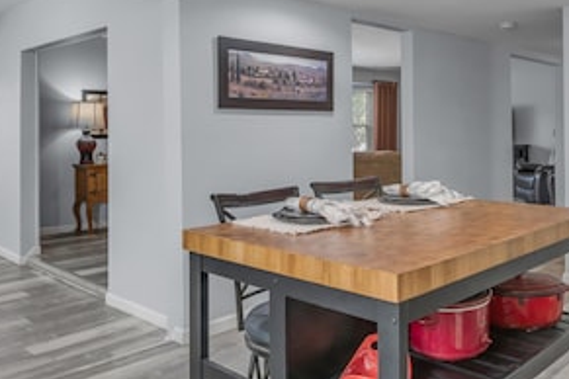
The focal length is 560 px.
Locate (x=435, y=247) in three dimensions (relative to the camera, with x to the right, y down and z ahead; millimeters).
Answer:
(392, 143, 1467)

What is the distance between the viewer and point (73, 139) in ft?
23.2

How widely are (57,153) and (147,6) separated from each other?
396 cm

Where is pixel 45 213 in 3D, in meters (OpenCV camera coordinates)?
(-2.89, 0.26, 6.94)

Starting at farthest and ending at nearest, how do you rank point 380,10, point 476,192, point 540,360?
point 476,192 → point 380,10 → point 540,360

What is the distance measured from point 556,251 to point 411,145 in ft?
10.5

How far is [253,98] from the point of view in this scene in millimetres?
3593

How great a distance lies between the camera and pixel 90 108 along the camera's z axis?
22.1 feet

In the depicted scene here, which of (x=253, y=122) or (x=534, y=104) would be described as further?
(x=534, y=104)

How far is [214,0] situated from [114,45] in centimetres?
97

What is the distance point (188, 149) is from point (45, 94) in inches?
161

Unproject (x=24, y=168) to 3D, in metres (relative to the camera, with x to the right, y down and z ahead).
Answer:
(-2.43, -0.22, 5.31)

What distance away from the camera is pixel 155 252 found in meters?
3.71

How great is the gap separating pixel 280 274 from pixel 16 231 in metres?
4.71

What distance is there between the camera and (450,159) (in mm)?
5482

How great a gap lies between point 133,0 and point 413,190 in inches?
95.4

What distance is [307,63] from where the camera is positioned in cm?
395

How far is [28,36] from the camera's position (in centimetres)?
508

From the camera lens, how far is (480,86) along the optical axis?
5.84 meters

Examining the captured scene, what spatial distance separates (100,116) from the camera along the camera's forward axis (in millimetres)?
6799

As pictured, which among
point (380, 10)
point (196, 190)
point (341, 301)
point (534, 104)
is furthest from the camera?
point (534, 104)

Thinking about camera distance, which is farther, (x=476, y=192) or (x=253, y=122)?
(x=476, y=192)

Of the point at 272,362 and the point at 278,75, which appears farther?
the point at 278,75
